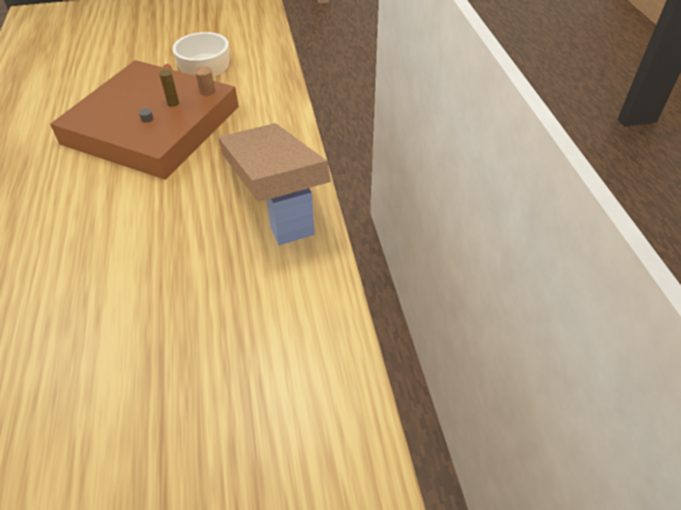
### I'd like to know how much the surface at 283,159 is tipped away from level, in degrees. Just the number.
23

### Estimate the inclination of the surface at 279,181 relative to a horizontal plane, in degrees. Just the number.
67

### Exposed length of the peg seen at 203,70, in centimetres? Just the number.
4

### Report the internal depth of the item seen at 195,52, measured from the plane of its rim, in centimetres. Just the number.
4

